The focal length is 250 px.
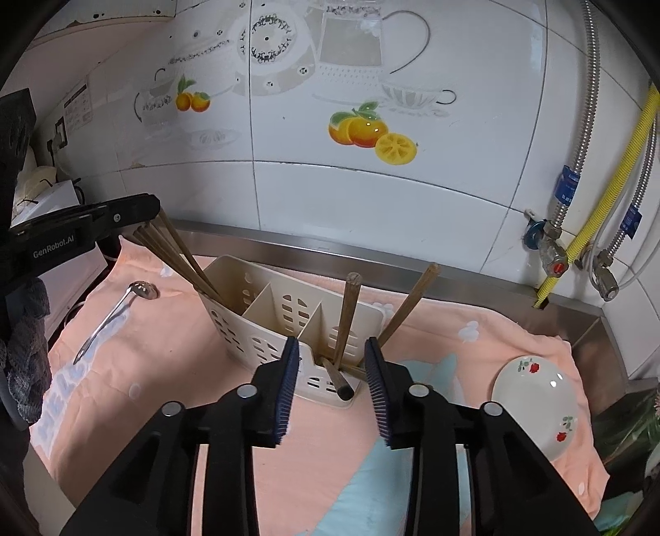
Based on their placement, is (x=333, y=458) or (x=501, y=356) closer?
(x=333, y=458)

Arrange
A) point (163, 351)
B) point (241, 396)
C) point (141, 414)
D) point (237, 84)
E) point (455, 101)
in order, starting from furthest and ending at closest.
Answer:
point (163, 351), point (141, 414), point (237, 84), point (455, 101), point (241, 396)

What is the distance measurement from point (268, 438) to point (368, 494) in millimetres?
255

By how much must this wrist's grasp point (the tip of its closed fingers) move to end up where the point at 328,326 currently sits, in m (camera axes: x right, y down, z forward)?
(-0.002, 0.013, 0.142)

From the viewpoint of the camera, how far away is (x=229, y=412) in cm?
6.6

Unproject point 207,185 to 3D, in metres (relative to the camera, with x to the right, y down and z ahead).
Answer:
(-0.183, -0.144, 0.333)

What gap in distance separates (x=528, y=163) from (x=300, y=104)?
0.27 m

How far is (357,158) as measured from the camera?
26.5 cm

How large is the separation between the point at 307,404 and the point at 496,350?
302 millimetres

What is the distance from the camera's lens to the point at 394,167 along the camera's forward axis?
10.23 inches

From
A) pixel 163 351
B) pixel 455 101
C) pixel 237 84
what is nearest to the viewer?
pixel 455 101

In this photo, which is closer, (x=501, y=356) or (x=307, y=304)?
(x=307, y=304)

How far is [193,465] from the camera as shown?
5.4cm

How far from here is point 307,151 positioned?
0.27m

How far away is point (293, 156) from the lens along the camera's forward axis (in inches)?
10.98

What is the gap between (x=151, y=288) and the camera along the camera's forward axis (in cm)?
39.4

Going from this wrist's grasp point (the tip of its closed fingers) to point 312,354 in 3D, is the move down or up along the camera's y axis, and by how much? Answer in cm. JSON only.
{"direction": "down", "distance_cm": 2.7}

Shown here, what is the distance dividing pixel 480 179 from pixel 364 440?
33.8 centimetres

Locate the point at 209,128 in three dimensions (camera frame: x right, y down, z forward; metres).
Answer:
(-0.160, -0.204, 0.267)

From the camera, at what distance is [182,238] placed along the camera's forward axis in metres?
0.38

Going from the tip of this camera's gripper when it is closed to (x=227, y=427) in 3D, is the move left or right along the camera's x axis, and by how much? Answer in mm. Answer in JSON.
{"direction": "left", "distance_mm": 30}

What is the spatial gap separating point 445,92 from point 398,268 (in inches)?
8.92

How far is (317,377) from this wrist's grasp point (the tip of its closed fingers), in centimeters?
13.2

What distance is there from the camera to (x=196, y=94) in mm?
233

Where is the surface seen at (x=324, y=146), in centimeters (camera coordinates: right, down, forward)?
(-0.5, -15.4, 26.3)

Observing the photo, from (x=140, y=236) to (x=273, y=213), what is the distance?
202mm

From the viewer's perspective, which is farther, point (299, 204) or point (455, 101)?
point (299, 204)
